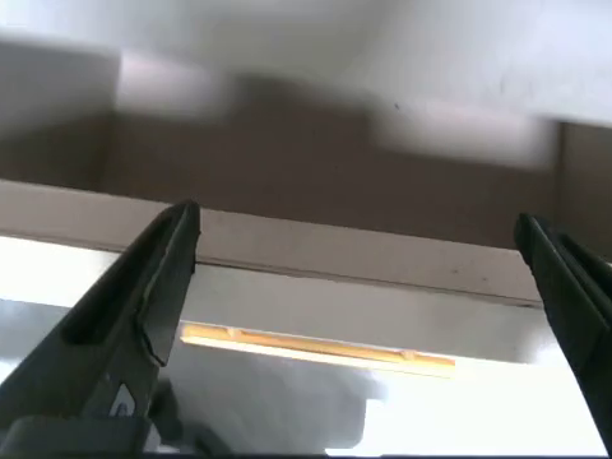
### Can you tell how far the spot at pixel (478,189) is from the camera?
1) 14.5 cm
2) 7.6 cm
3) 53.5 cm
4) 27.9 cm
4

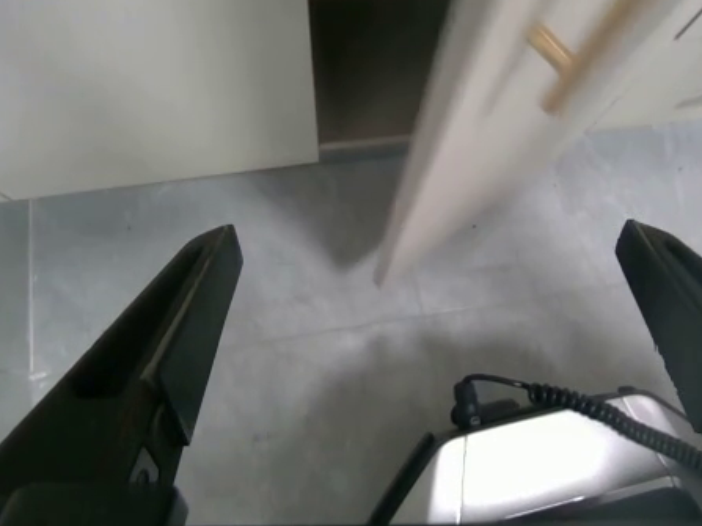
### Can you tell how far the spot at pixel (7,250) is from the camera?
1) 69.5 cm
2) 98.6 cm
1

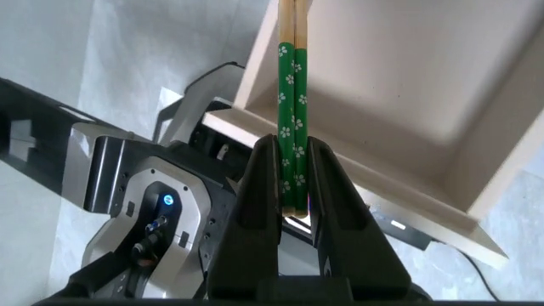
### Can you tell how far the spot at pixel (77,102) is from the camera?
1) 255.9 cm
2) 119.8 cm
2

